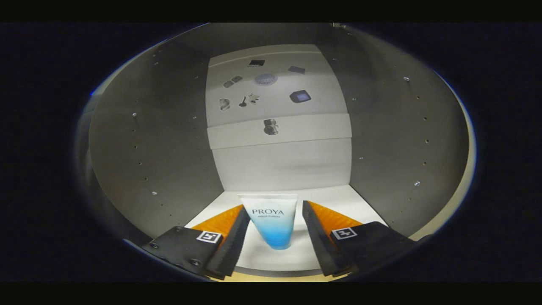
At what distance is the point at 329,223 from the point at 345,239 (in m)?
0.032

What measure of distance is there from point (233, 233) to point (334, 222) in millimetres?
81

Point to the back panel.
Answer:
[283, 164]

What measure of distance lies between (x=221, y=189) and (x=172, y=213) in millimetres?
218

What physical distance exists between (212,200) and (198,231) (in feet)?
1.065

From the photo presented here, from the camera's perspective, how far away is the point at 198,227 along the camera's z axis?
0.087 m

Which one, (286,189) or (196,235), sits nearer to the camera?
(196,235)

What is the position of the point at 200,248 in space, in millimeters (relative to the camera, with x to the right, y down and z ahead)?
(-43, 61, 55)

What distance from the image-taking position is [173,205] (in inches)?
8.51

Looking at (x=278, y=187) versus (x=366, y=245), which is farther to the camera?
(x=278, y=187)

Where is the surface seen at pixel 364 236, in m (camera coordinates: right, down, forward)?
(0.059, 0.059, 0.062)

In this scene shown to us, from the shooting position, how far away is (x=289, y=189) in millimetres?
404

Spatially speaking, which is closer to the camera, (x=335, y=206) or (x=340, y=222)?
(x=340, y=222)

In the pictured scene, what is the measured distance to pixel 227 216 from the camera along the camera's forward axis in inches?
4.57

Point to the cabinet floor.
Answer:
[338, 199]

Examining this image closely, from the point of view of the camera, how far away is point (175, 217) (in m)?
0.209

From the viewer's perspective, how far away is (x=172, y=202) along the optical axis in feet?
0.706

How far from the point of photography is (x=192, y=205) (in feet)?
0.901

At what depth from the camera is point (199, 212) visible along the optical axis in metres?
0.292

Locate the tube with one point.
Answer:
(271, 220)
